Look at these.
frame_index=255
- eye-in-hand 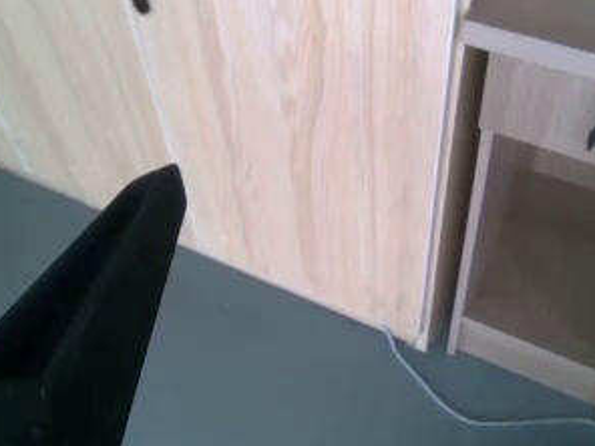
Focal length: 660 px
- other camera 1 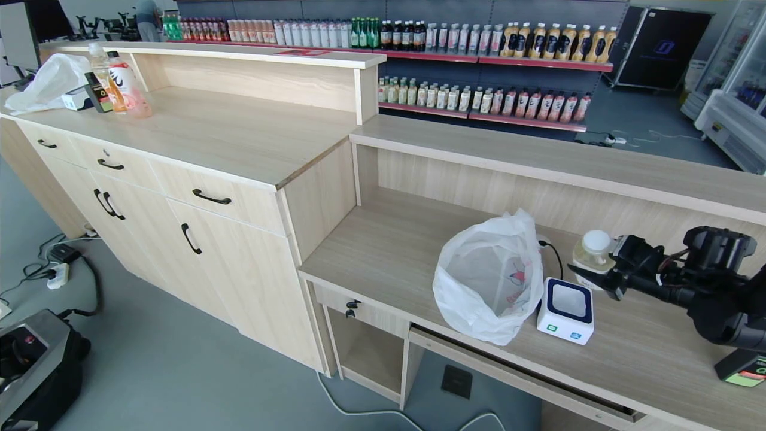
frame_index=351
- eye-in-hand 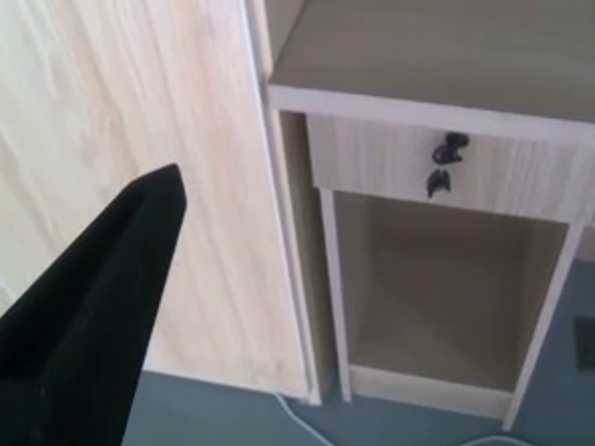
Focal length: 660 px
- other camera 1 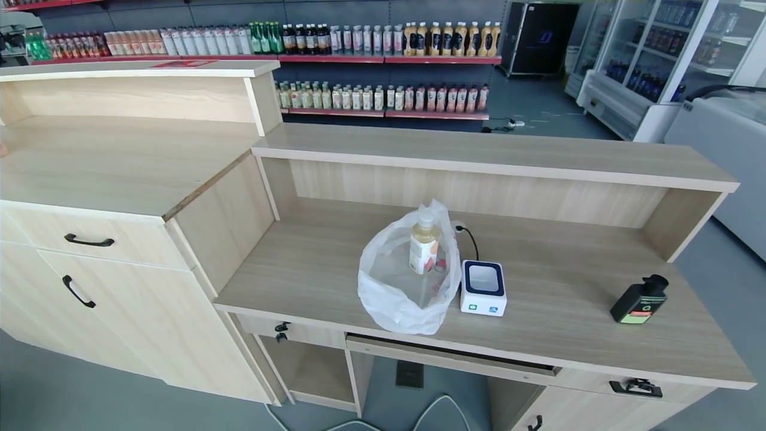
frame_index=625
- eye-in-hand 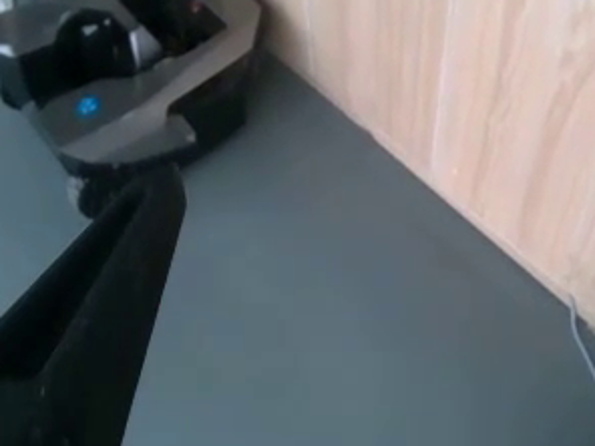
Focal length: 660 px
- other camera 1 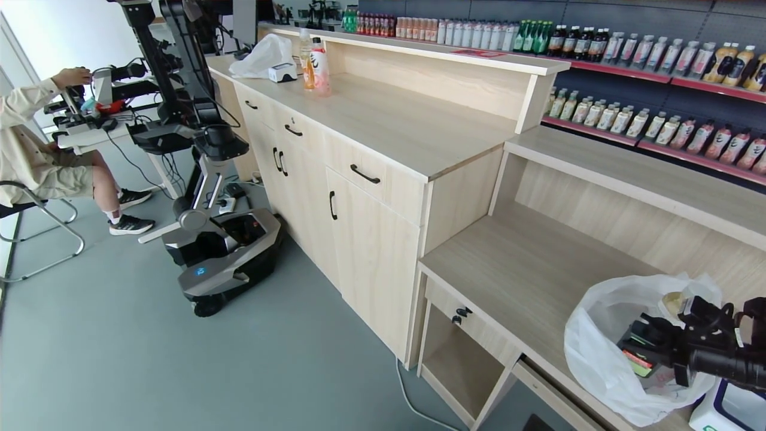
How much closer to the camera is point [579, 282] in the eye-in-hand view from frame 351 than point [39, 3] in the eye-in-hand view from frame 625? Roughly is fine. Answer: 0.25m
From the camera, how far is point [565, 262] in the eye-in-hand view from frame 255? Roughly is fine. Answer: 1.07m
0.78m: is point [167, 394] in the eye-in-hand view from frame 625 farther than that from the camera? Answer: yes
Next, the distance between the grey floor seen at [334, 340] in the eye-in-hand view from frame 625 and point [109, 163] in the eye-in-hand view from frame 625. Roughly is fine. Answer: 0.51m
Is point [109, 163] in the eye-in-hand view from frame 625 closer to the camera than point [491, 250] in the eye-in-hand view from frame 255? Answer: no
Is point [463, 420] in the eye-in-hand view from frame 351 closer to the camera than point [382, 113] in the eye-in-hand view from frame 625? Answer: yes
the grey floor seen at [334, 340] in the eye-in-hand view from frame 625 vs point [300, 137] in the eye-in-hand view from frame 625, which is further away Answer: point [300, 137] in the eye-in-hand view from frame 625
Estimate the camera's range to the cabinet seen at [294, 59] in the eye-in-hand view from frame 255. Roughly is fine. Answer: 0.77m
